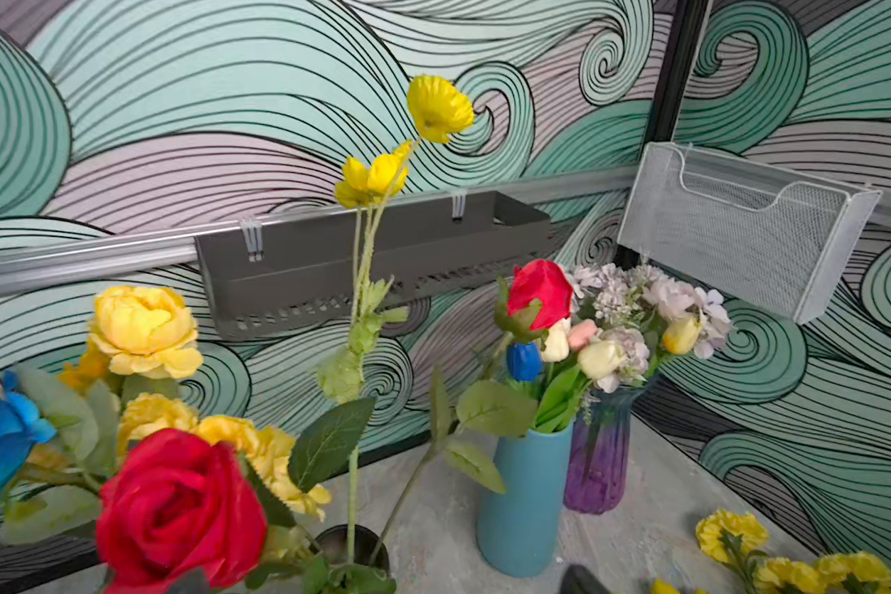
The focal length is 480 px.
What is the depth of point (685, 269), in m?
0.700
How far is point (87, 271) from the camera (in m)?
0.512
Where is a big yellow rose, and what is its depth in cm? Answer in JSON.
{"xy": [143, 327], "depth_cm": 26.3}
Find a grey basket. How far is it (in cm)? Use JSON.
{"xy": [749, 226], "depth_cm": 61.6}
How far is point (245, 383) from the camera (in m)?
0.676
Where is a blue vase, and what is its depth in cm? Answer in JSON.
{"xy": [517, 517], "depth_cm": 57.3}
